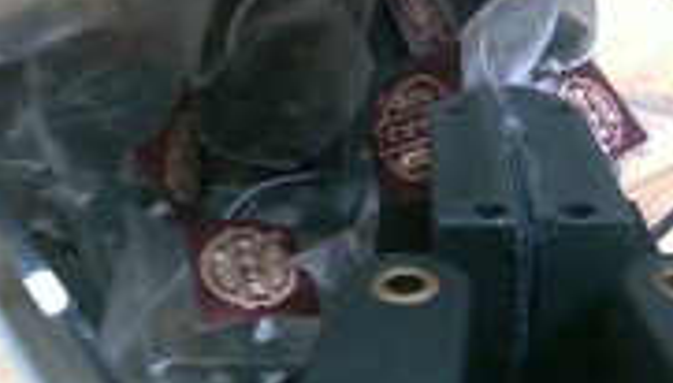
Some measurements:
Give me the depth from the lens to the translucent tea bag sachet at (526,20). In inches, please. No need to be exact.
Roughly 5 inches from the viewpoint.
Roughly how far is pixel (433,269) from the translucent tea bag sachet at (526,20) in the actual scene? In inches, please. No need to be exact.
Looks like 3 inches.
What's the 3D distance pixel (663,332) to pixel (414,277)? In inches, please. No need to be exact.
Approximately 1 inch.
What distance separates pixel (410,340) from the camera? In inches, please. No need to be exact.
The camera is 3 inches from pixel (410,340).
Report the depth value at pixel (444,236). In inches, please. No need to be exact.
I'd say 3 inches.
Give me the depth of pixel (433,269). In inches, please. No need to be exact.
It's about 3 inches away.
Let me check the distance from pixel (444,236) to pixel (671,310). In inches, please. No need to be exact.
It comes to 1 inch.
